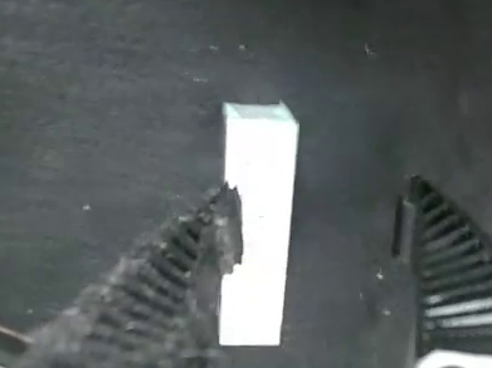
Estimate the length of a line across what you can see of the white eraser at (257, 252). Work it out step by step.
Physical size ≈ 6.3 cm
Opposite edges: (256, 346), (261, 106)
Size in the image = √((261 - 256)² + (346 - 106)²) = 240 px
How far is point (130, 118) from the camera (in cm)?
13.8
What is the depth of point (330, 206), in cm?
15.5
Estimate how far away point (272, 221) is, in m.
0.131
